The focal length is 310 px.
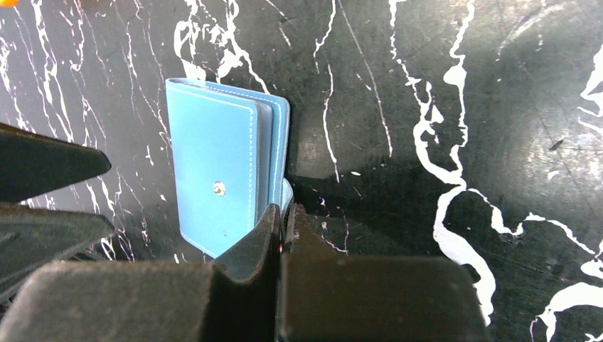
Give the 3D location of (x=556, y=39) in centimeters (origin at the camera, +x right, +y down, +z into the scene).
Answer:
(7.8, -4.1, 9.3)

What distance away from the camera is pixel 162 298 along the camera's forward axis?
3.1 centimetres

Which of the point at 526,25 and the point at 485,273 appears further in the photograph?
the point at 485,273

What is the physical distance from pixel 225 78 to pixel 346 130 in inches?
3.01

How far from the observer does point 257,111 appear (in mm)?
139

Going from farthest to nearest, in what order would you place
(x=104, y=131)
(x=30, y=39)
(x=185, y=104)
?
(x=30, y=39), (x=104, y=131), (x=185, y=104)

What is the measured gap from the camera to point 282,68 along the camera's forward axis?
148mm

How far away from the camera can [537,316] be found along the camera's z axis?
120 mm

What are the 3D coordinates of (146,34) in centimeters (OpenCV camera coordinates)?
(-9.9, -8.9, 19.4)

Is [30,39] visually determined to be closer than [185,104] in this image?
No

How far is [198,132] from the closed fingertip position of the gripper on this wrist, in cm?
6.5

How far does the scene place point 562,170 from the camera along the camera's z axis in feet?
0.335

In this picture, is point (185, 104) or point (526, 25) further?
point (185, 104)

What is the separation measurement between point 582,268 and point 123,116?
0.283 meters

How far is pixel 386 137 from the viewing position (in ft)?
0.431

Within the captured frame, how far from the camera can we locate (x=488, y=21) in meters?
0.100

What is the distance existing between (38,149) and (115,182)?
113 mm

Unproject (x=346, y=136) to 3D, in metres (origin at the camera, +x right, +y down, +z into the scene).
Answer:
(0.020, -0.017, 0.141)

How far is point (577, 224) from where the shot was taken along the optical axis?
10.4cm

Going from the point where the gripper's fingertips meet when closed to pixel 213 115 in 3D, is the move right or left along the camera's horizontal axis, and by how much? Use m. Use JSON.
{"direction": "left", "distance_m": 0.037}

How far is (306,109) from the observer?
0.486ft

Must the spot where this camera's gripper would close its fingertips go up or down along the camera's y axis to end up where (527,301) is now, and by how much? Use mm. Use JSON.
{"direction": "down", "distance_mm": 33}

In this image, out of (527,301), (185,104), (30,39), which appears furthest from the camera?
(30,39)

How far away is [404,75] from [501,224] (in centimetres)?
6.8

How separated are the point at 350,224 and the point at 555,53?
0.103 metres

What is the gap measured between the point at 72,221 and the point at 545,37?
0.198 m

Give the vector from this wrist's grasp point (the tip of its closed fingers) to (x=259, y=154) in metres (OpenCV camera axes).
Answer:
(-0.013, -0.027, 0.000)
